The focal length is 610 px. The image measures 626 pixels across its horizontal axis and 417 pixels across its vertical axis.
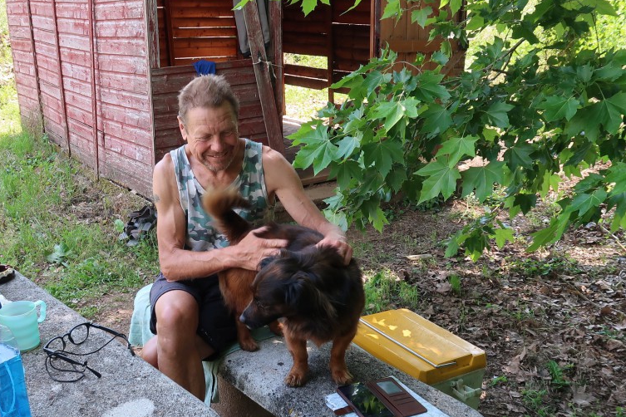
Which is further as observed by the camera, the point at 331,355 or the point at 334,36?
the point at 334,36

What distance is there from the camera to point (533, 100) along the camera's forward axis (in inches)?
99.2

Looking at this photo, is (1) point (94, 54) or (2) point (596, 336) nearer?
(2) point (596, 336)

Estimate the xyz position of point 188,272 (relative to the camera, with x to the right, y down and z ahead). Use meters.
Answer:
(-0.58, 0.30, 2.80)

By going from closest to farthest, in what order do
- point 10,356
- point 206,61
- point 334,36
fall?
1. point 10,356
2. point 206,61
3. point 334,36

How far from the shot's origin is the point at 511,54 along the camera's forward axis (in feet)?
9.00

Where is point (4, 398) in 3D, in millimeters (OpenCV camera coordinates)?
(-878, 540, 1622)

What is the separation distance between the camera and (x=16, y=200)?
23.4 feet

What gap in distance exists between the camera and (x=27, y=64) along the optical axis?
10096 millimetres

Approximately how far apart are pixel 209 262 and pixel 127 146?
4.91m

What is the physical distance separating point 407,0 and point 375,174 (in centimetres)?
111

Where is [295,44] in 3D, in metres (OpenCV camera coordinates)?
(-0.37, -3.11, 11.92)

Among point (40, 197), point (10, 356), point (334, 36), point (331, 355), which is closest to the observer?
point (10, 356)

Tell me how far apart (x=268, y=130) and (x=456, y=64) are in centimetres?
233

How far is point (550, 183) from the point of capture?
3.28m

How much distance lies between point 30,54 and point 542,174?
929 cm

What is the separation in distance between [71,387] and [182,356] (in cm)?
82

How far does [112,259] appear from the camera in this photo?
224 inches

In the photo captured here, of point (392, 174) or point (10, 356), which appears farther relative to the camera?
point (392, 174)

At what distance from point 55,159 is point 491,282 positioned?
656 cm

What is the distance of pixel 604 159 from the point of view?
2981 millimetres

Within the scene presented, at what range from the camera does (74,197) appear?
24.5ft

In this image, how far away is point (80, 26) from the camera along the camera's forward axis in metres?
7.88
